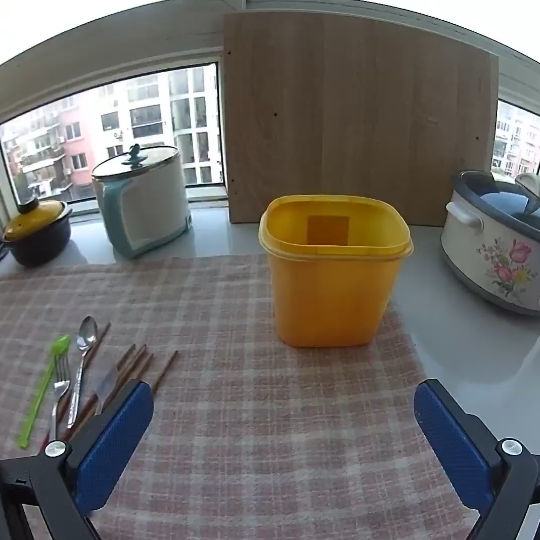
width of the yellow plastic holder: 0.119 m.
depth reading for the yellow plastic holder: 0.255 m.
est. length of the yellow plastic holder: 0.171 m.
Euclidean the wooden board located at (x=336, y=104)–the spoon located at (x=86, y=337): 0.538 m.
